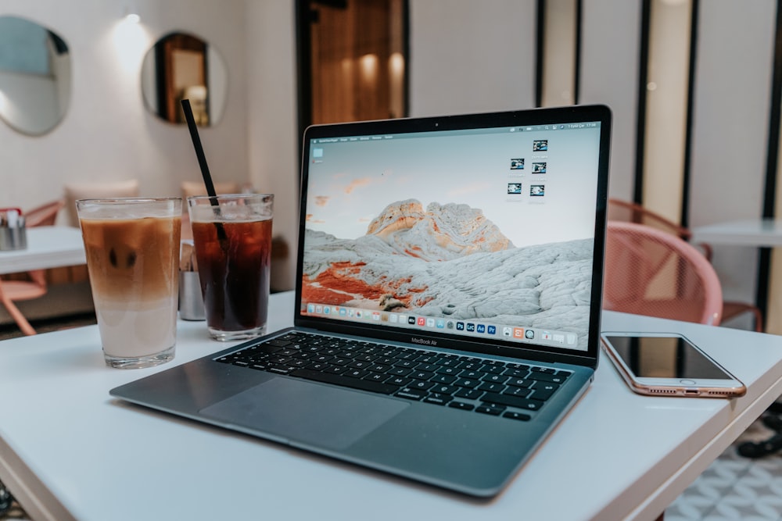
Q1. How far back from the lens is the glass of iced black coffee @ 233,261 in m?
A1. The distance between the lens and the glass of iced black coffee @ 233,261 is 0.650 m.

Q2. How far is the silver laptop from where the picture was taken in m?
A2. From the viewpoint of this photo, the silver laptop is 0.614 m away.

Q3. Find the distance between the point at 561,192 and the camera. Measure in m.
A3. Measured from the camera, the point at 561,192 is 0.568 m away.

Q4. In this photo, does the black straw lie less than 0.41 m from the point the shot was taken from? (yes/no)
A4. No

Q5. I want to know how far the gold smartphone is from the camera. Measure in m.
A5. In this image, the depth of the gold smartphone is roughly 0.554 m.

Q6. distance from camera to the glass of iced latte @ 134,276 in m?
A6. The distance from the camera to the glass of iced latte @ 134,276 is 0.568 m.

Q7. How far from the camera would you say the laptop keyboard is in m?
A7. The laptop keyboard sits 0.532 m from the camera.

Q8. What is the depth separation between the point at 137,405 and the point at 407,286, the farther of the two in m?
A8. Along the depth axis, the point at 407,286 lies beyond the point at 137,405 by 0.117 m.

